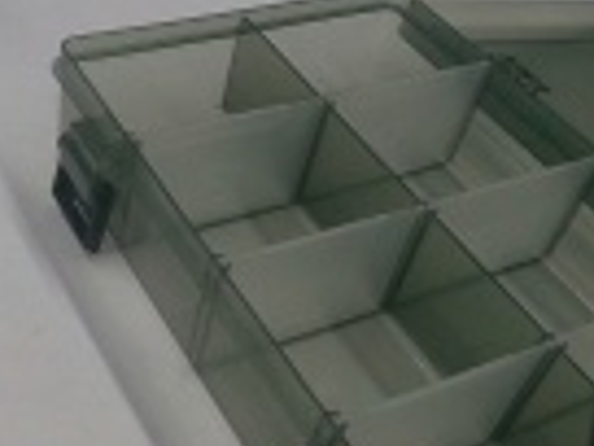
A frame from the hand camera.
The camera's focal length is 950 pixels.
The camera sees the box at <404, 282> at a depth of twenty-seven centimetres.
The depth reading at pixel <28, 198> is twenty-nine centimetres.
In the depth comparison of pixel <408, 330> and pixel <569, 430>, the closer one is pixel <569, 430>.
